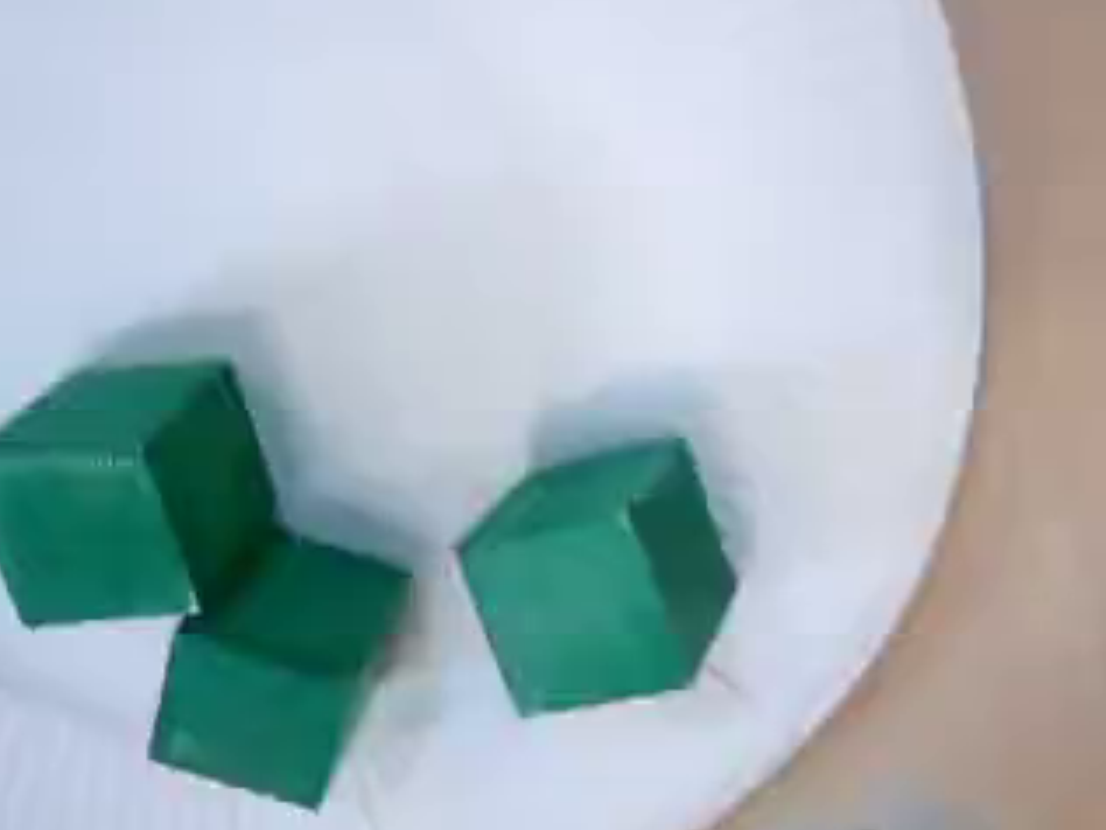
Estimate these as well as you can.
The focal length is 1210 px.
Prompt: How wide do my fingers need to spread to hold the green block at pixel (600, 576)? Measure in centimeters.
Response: Maybe 3.0 cm.

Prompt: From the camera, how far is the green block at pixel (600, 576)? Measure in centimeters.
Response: About 13.5 cm.

